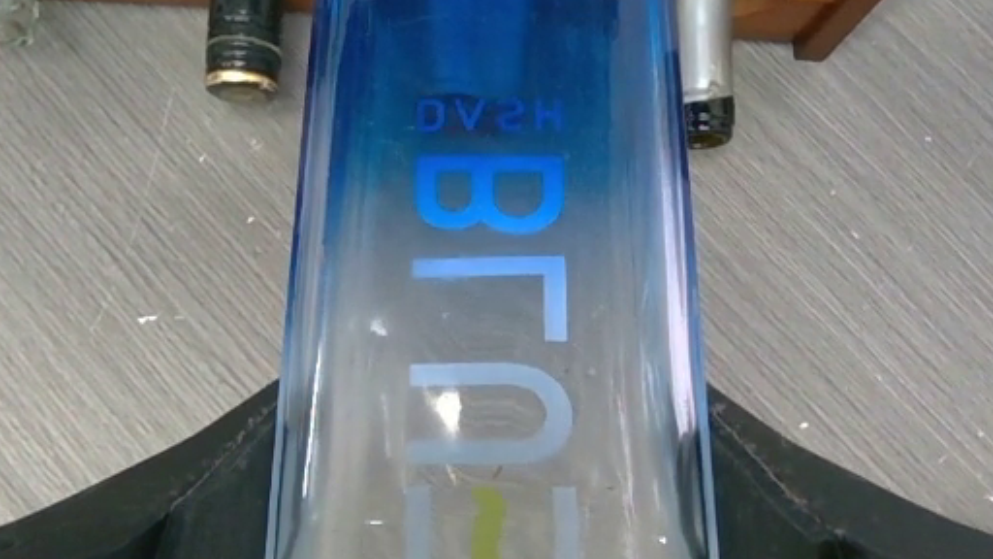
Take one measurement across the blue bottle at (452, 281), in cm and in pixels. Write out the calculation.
True size ≈ 5.8 cm
Edges: (291, 281), (693, 281)
Size in pixels = 693 - 291 = 402 px
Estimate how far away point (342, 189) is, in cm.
12.4
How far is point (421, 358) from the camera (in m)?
0.12
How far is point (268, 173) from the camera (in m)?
0.36
